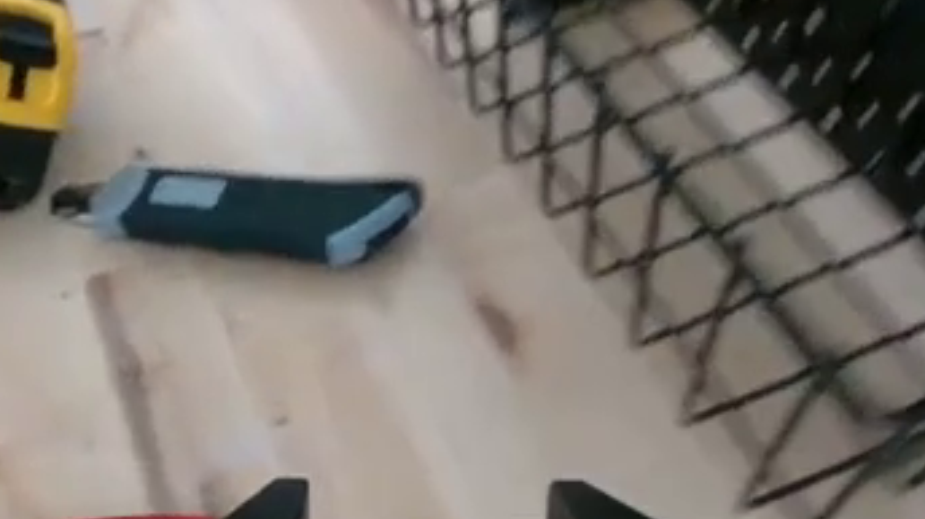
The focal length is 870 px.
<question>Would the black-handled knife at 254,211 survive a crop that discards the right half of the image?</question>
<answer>yes</answer>
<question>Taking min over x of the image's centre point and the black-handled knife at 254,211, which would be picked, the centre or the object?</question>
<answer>the object</answer>
